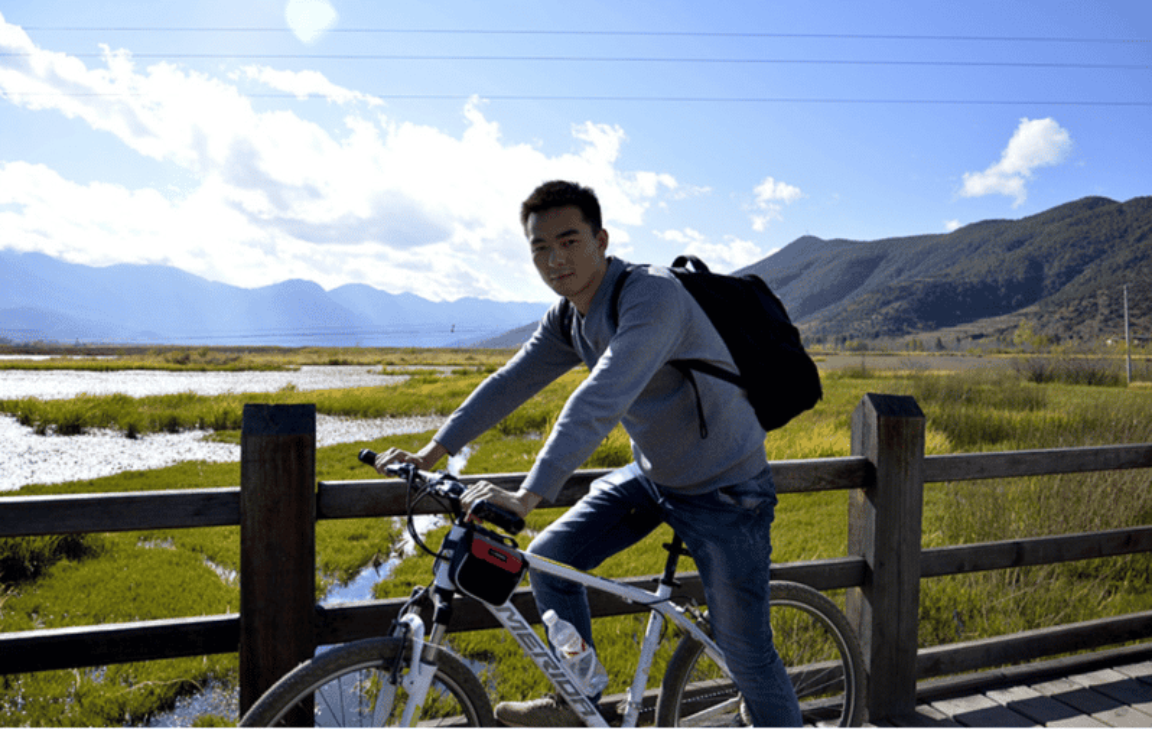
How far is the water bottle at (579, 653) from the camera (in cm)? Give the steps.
Edge pixels: (545, 611), (601, 693)
True span ≈ 29.2 cm
Apparent span = √((601 − 545)² + (693 − 611)²) = 99 px
Focal length ≈ 700 px
Depth = focal length × true span ÷ apparent span = 700 × 29.2 ÷ 99 = 206.5 cm
